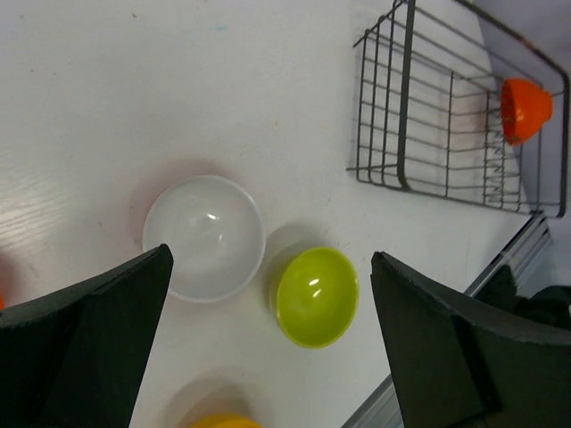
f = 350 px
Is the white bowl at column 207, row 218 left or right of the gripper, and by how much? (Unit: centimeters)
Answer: 7.8 centimeters left, roughly.
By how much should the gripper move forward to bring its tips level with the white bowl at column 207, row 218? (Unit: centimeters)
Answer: Something like 15.3 centimeters.
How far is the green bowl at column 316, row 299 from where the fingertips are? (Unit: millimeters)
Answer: The gap is 295 millimeters.
